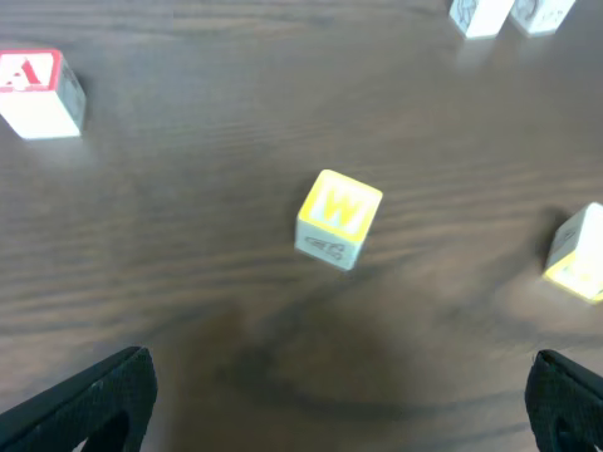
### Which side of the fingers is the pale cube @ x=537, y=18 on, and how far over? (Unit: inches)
My estimate is 5.8 inches right.

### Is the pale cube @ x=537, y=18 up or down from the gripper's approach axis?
In the tool frame, the vertical direction toward the pale cube @ x=537, y=18 is up.

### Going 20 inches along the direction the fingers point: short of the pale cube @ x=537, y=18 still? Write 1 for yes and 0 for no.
0

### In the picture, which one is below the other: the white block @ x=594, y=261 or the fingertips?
In the picture, the fingertips are below the white block @ x=594, y=261.

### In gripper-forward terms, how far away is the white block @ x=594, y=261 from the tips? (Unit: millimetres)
That'd be 89 millimetres.

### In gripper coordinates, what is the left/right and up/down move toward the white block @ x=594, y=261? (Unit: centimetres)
To center the white block @ x=594, y=261 on the tool axis, the gripper moves 11.8 centimetres right and 2.4 centimetres down.

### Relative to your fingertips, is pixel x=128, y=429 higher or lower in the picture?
In the picture, pixel x=128, y=429 appears lower than the fingertips.

